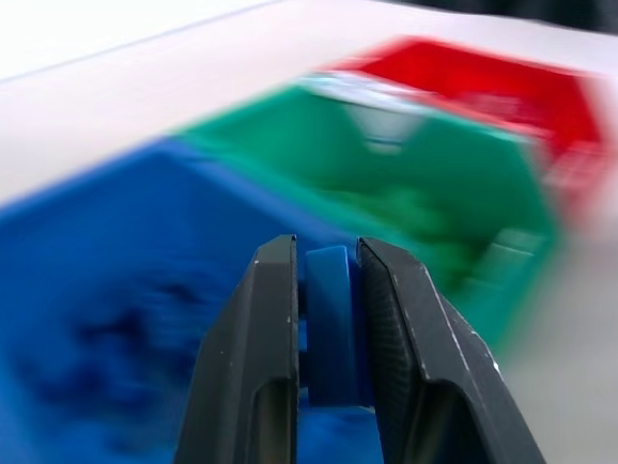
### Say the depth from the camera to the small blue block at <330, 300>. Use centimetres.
Close to 7.9 centimetres.

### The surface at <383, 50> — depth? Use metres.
Its depth is about 0.343 metres.

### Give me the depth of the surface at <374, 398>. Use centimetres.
Somewhere near 7.2 centimetres.

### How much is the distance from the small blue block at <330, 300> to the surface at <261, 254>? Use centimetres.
I'd say 1.6 centimetres.

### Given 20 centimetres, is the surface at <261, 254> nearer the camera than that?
yes

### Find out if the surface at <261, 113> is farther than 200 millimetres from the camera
yes

